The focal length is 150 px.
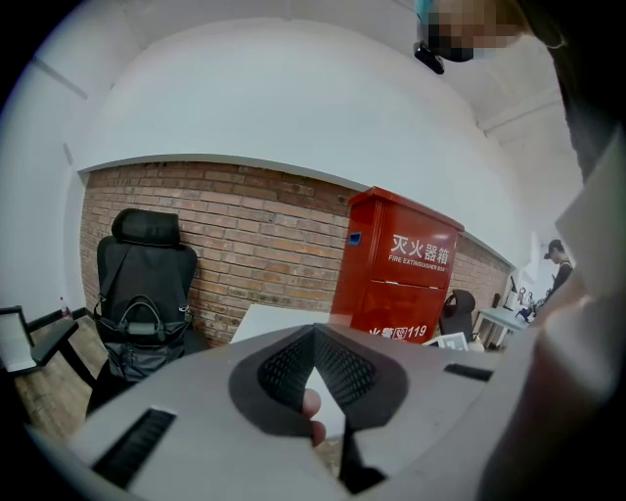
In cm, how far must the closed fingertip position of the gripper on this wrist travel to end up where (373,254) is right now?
26.8

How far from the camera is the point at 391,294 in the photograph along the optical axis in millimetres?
348

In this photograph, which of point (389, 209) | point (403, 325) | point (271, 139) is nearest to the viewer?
point (389, 209)

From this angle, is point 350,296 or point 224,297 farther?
point 224,297

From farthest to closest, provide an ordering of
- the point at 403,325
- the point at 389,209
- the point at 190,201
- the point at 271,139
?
the point at 190,201 → the point at 271,139 → the point at 403,325 → the point at 389,209

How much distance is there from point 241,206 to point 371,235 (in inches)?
25.21

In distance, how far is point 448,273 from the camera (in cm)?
36.7

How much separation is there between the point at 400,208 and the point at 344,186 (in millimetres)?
427

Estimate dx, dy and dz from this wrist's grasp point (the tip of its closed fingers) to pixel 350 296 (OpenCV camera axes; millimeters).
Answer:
(97, 68, 275)

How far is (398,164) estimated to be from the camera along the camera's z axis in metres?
0.636

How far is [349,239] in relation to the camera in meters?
0.465

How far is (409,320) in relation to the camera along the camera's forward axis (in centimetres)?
36.2

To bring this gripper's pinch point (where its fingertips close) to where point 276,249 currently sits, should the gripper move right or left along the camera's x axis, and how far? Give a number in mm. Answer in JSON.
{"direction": "left", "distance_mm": 189}

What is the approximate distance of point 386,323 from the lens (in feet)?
1.157

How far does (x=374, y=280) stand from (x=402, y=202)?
0.679 ft

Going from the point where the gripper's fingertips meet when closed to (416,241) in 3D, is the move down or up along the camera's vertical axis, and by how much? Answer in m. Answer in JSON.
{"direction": "up", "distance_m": 0.080}

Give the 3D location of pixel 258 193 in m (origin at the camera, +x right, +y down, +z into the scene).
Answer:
(-0.270, -0.295, 0.699)

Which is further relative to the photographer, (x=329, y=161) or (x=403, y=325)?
(x=329, y=161)

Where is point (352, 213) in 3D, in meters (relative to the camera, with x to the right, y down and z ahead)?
(0.135, -0.125, 0.476)

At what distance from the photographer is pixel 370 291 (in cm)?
34.1

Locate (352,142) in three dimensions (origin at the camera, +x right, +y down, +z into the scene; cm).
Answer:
(18.9, -51.0, 58.8)

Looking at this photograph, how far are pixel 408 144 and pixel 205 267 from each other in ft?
4.244

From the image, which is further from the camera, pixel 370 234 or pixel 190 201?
pixel 190 201

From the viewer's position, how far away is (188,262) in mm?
588

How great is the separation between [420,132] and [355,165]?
1.856ft

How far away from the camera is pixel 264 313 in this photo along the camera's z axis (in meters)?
0.662

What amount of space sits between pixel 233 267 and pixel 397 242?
72.8 cm
